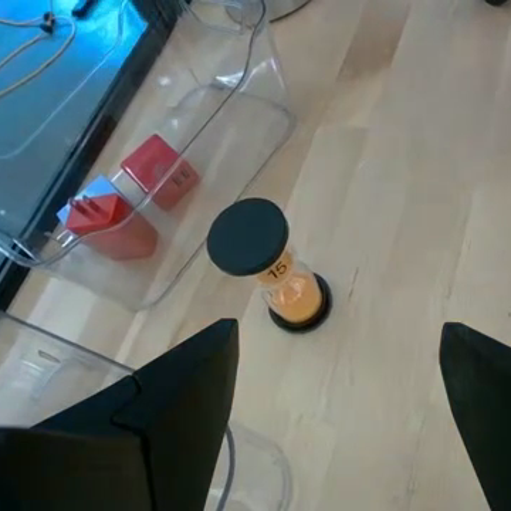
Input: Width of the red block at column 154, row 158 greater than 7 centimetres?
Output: no
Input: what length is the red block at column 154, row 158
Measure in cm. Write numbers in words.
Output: six centimetres
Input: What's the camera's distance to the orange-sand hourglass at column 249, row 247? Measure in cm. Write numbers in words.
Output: twenty-four centimetres
